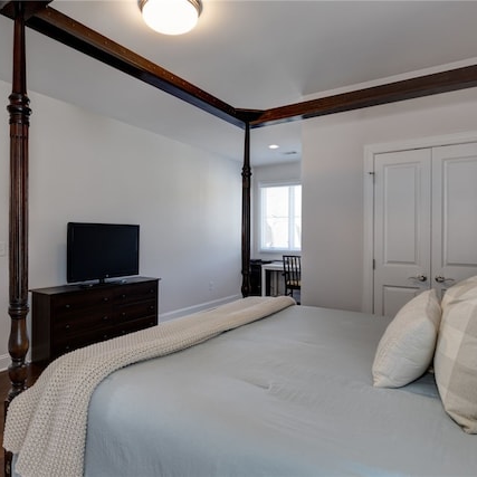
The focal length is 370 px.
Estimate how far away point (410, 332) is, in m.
1.218
